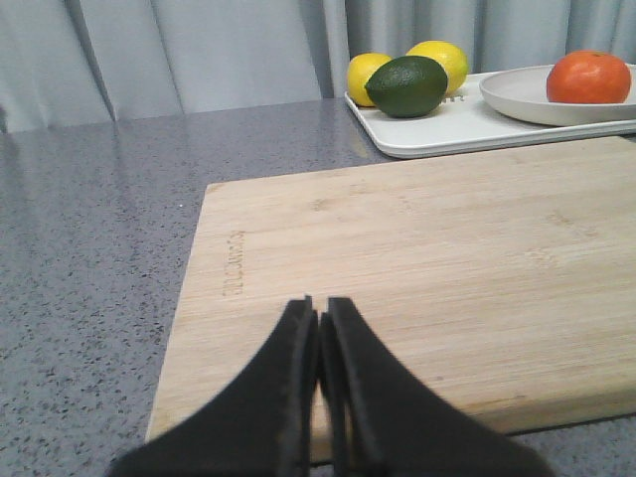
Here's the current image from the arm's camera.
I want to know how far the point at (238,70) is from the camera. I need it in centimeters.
63.8
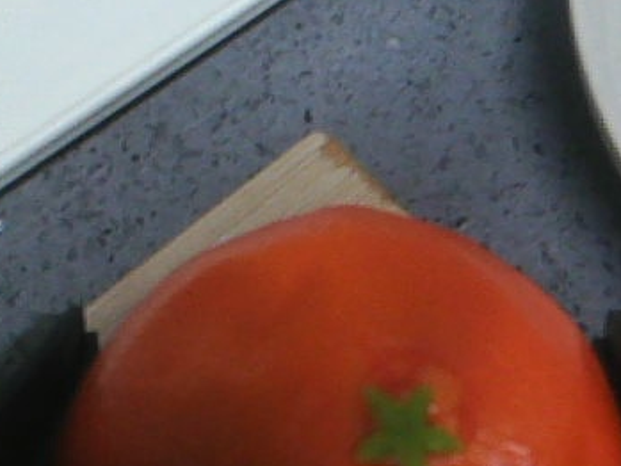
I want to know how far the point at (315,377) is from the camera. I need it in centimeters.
8.5
